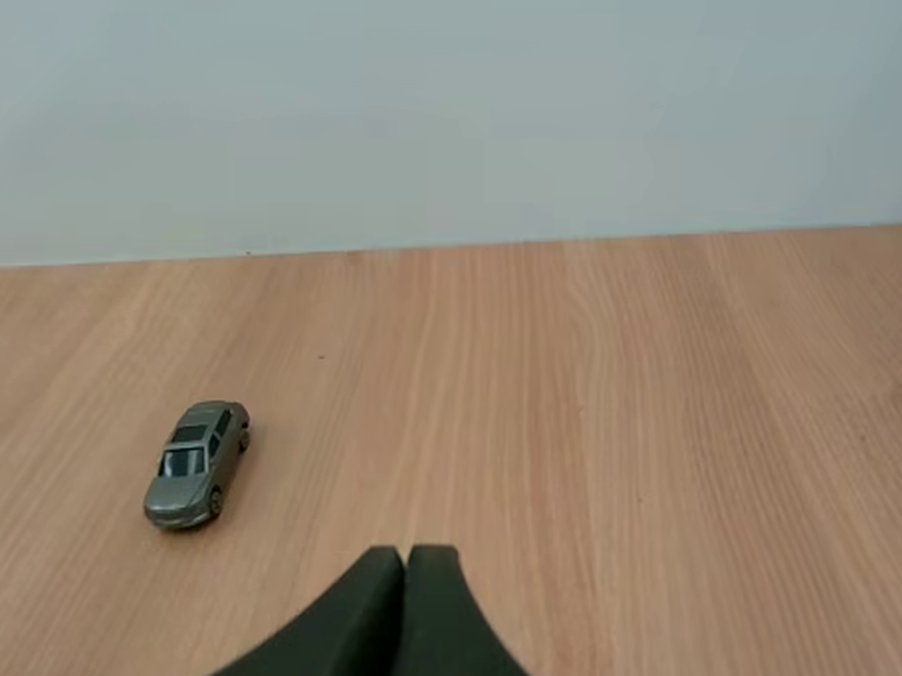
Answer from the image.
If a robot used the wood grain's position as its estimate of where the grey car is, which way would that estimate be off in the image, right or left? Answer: right
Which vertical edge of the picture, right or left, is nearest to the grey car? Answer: left
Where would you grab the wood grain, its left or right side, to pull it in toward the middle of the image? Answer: left
